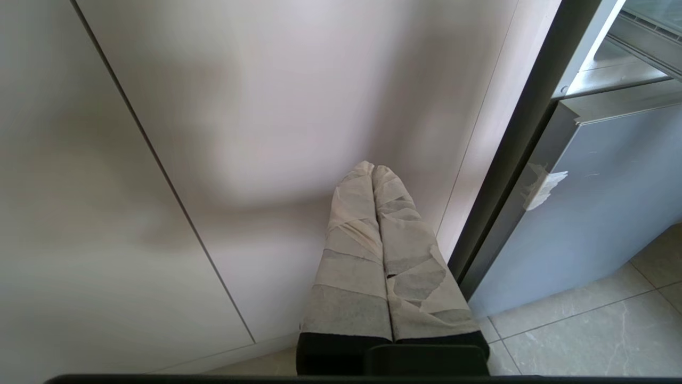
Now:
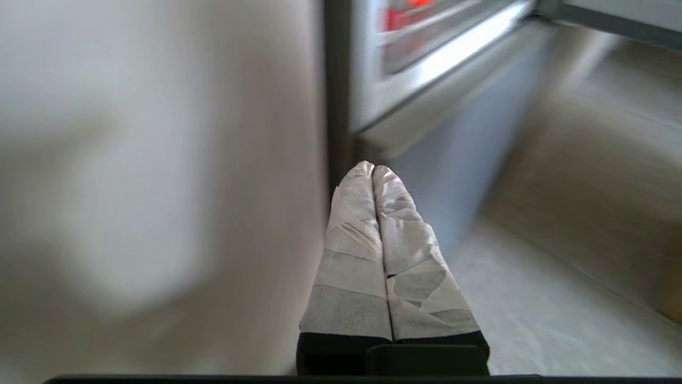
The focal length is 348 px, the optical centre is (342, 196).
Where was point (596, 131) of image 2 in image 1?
hidden
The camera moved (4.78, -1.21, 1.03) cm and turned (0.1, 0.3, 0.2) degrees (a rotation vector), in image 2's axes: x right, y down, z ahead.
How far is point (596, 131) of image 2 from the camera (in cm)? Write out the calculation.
Same point in image 1: hidden, so can't triangulate
Depth ≈ 169.4 cm
